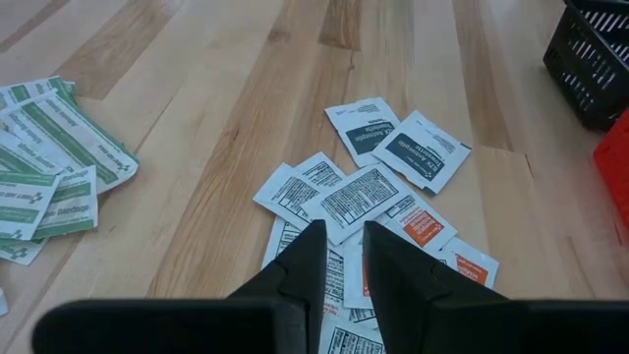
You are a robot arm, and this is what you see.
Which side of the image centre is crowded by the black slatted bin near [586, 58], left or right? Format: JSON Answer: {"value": "right"}
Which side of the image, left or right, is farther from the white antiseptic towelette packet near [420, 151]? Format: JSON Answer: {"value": "left"}
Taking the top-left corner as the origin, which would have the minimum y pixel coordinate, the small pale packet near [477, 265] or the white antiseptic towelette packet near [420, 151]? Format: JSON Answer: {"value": "the white antiseptic towelette packet"}
